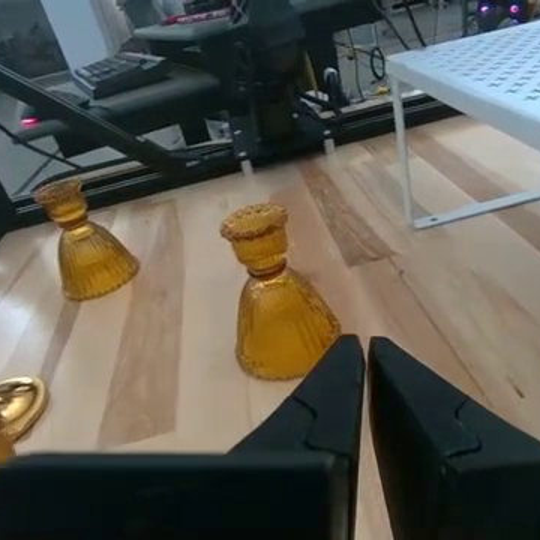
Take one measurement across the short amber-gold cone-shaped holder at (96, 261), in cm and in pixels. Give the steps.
Physical size ≈ 10.0 cm
Edges: (70, 178), (105, 293)
Size in the image = √((105 − 70)² + (293 − 178)²) = 120 px
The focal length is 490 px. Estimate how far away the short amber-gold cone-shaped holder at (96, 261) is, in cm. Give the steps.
Distance = focal length × physical size / size in the image = 490 × 10.0 / 120 = 40.8 cm
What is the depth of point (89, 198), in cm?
59.6
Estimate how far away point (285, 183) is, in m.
0.55
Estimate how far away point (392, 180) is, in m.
0.50
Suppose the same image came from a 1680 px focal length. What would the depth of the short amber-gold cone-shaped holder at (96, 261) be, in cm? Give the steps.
Distance = focal length × physical size / size in the image = 1680 × 10.0 / 120 = 140.0 cm
